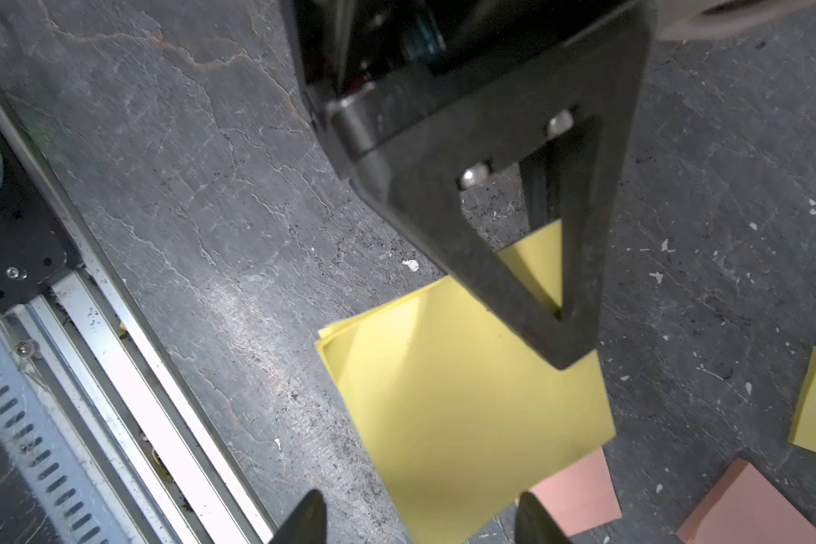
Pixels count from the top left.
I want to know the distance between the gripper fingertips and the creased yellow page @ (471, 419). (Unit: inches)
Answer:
1.1
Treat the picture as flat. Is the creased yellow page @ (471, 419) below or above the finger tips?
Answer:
above
